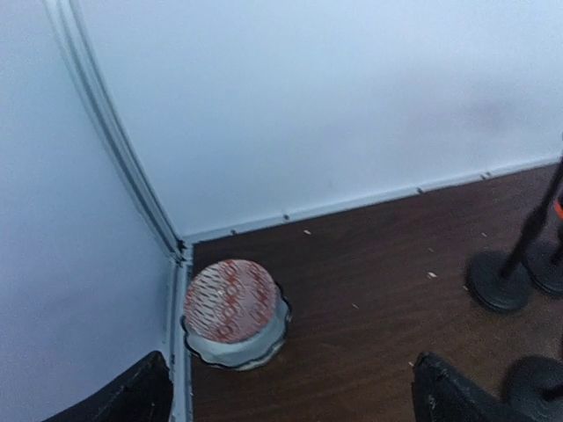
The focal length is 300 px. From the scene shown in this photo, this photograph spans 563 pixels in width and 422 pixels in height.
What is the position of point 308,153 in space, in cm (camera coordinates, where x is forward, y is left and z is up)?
(47.7, -3.1, 10.9)

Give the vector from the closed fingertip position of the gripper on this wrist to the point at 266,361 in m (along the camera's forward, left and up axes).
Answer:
(0.246, 0.030, -0.123)

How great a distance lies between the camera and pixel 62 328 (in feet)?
0.687

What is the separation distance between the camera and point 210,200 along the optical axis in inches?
19.81

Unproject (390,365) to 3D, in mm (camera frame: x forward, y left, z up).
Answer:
(317, -122, -176)

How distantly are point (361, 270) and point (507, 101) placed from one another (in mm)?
456

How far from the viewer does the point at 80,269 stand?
0.265 m

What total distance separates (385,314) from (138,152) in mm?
434

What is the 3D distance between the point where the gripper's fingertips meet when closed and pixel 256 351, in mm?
244

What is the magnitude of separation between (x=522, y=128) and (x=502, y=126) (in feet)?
0.241

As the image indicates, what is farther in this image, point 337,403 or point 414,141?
point 414,141

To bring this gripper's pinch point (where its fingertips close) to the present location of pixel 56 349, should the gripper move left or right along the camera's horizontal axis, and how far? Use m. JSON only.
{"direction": "left", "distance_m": 0.208}

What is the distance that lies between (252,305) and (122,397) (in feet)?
1.070

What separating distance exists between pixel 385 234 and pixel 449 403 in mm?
420

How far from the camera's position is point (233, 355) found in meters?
0.311

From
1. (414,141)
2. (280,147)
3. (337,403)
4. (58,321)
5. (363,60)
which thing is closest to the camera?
(58,321)

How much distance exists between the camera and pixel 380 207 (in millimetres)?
517

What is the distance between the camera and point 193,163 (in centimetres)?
44.9

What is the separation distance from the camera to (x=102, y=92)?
0.330 m

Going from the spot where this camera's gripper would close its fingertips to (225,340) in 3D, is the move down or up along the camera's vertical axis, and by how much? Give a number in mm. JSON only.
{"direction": "down", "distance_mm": 84}

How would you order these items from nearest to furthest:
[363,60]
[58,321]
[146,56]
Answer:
[58,321] < [146,56] < [363,60]

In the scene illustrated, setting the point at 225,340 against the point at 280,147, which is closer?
the point at 225,340

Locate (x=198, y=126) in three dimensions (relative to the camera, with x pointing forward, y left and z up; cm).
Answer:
(41.1, 13.5, 13.9)

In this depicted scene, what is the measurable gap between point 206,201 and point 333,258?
0.239 meters

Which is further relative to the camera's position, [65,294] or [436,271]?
[436,271]

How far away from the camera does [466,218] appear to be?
46.6cm

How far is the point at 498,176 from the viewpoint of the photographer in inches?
21.18
